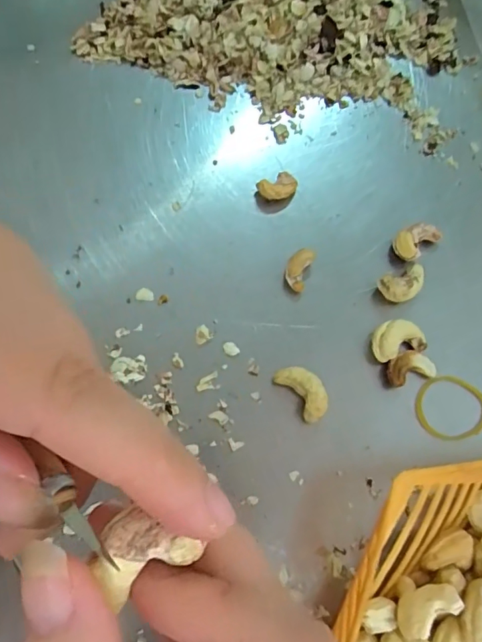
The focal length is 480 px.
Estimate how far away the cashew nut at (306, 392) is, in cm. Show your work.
Edges: (282, 368), (322, 417)
Actual span ≈ 2.9 cm
Span in the image = sqrt((322 - 282)^2 + (417 - 368)^2) = 63 px
Depth = focal length * actual span / span in the image = 480 * 2.9 / 63 = 22.1 cm
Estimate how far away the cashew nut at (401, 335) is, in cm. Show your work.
Edges: (370, 349), (423, 333)
Actual span ≈ 2.6 cm
Span in the image = sqrt((423 - 370)^2 + (349 - 333)^2) = 55 px
Depth = focal length * actual span / span in the image = 480 * 2.6 / 55 = 22.7 cm
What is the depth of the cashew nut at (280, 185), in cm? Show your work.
Edges: (258, 195), (297, 180)
Actual span ≈ 2.2 cm
Span in the image = sqrt((297 - 258)^2 + (195 - 180)^2) = 42 px
Depth = focal length * actual span / span in the image = 480 * 2.2 / 42 = 25.1 cm
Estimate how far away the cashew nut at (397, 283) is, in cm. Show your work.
Edges: (377, 290), (424, 270)
Actual span ≈ 2.5 cm
Span in the image = sqrt((424 - 377)^2 + (290 - 270)^2) = 51 px
Depth = focal length * actual span / span in the image = 480 * 2.5 / 51 = 23.5 cm
